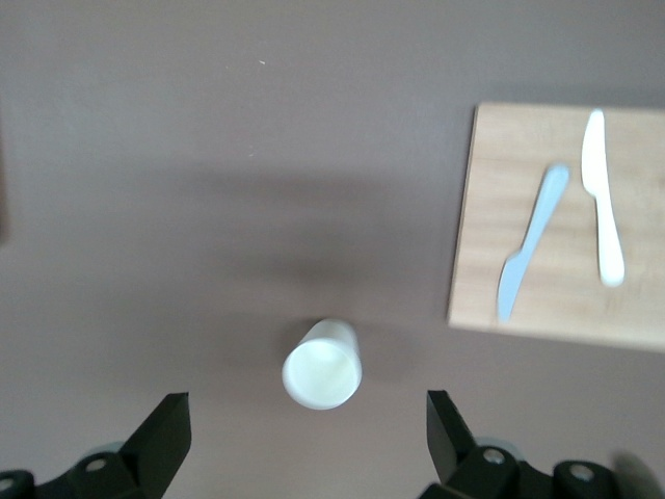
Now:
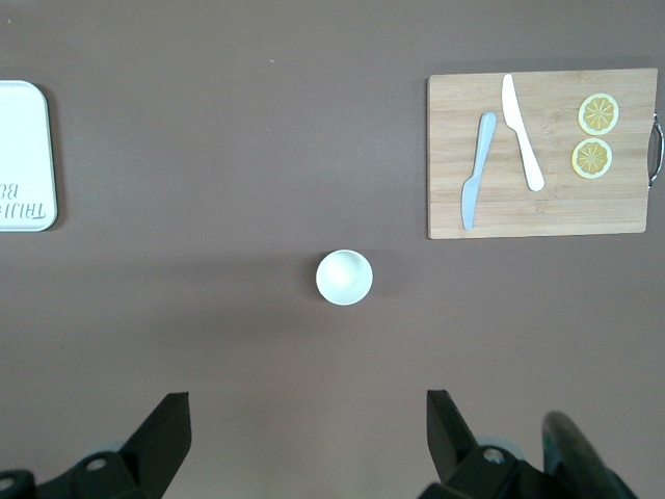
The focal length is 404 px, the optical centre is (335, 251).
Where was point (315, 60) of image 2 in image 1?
[321, 67]
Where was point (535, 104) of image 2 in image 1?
[633, 160]
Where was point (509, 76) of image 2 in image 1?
[600, 115]
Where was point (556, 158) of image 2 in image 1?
[649, 241]
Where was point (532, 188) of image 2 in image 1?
[605, 280]
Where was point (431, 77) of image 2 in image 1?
[482, 107]
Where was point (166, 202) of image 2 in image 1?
[122, 231]
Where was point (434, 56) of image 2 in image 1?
[492, 75]
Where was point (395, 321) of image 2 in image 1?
[390, 414]
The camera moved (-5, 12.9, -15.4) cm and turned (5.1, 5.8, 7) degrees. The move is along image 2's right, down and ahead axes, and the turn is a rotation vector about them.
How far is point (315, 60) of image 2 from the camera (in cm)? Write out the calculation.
In image 1: (321, 67)
Lens distortion: small
Corrected for the turn = (321, 67) rotated by (-5.1, -5.8, -7) degrees = (261, 112)
Disparity in x = 261 - 315 = -54 px
Pixels from centre = 261 - 335 = -74 px
Depth = (focal length * move right - pixels from centre * move ahead) / disparity = (404 * (-5) - (-74) * (-15.4)) / (-54) = (-2020 - 1139.6) / (-54) = -3159.6 / (-54) = 58.5 cm
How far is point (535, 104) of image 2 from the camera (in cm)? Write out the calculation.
In image 1: (633, 160)
Lens distortion: small
Corrected for the turn = (633, 160) rotated by (-5.1, -5.8, -7) degrees = (560, 171)
Disparity in y = 171 - 104 = 67 px
Pixels from centre = 171 - 251 = -80 px
Depth = (focal length * move down - pixels from centre * move ahead) / disparity = (404 * 12.9 - (-80) * (-15.4)) / 67 = (5211.6 - 1232) / 67 = 3979.6 / 67 = 59.4 cm
